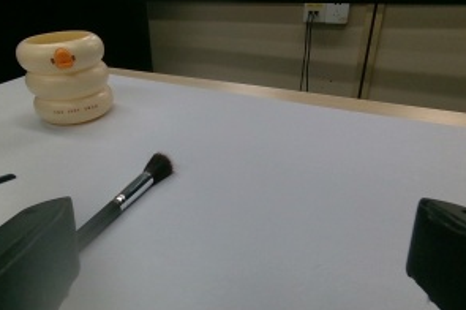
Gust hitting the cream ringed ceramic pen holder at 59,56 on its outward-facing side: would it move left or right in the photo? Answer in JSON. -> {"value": "right"}
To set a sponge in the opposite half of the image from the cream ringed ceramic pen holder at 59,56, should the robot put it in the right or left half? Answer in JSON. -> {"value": "right"}
